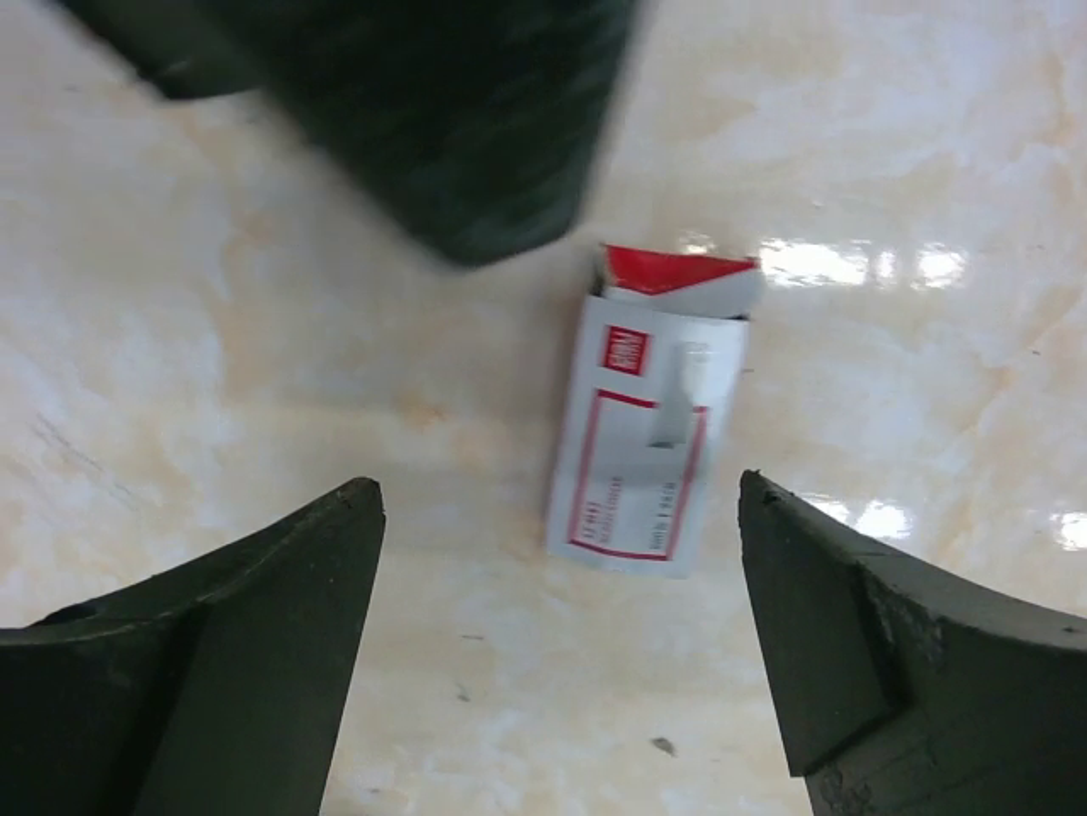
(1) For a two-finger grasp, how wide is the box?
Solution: 0.037 m
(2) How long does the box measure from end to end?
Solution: 0.079 m
